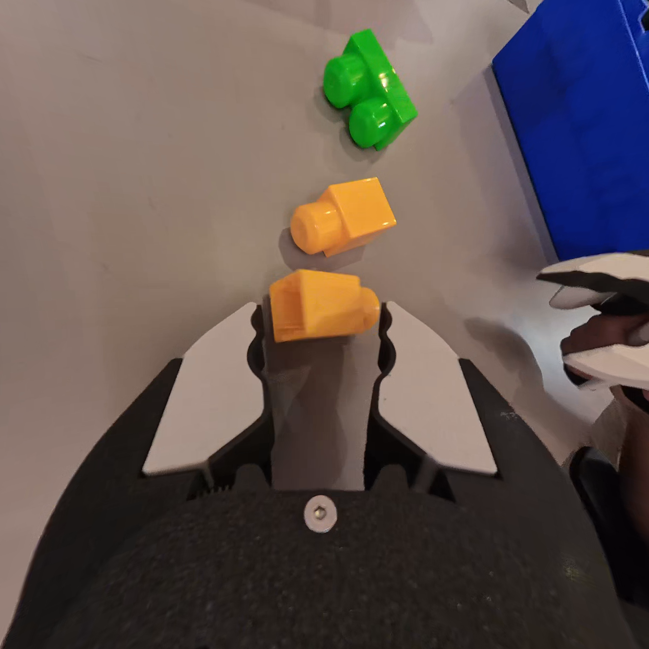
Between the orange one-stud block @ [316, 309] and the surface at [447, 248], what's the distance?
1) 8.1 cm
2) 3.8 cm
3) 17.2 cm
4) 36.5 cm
3
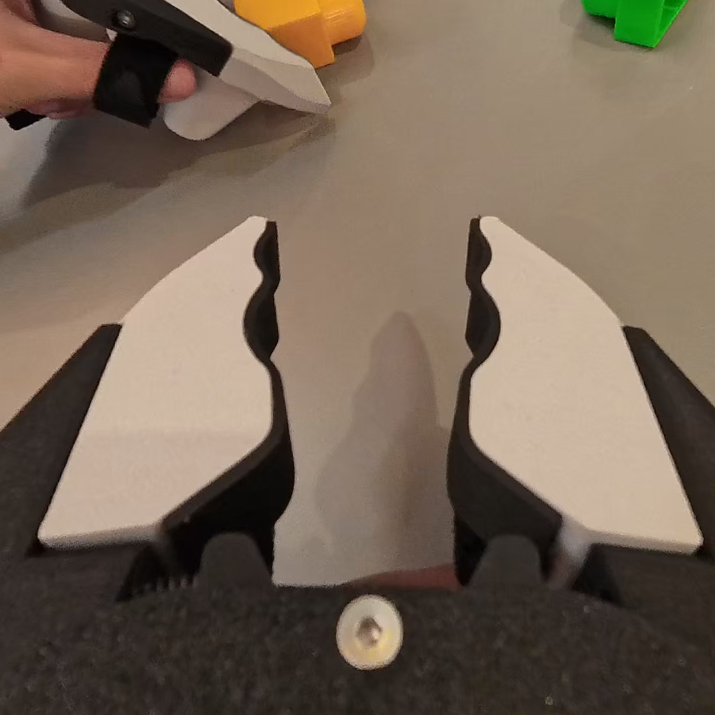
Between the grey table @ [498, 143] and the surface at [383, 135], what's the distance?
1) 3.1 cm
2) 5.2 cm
2
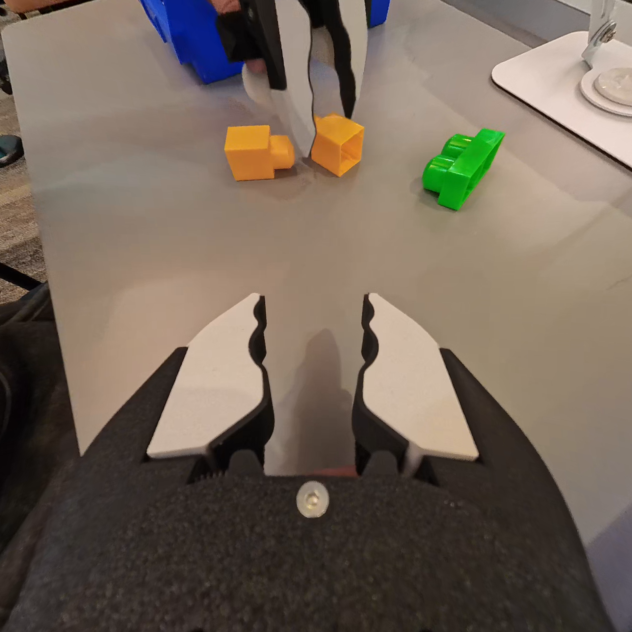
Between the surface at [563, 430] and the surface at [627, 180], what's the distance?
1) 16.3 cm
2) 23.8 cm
2
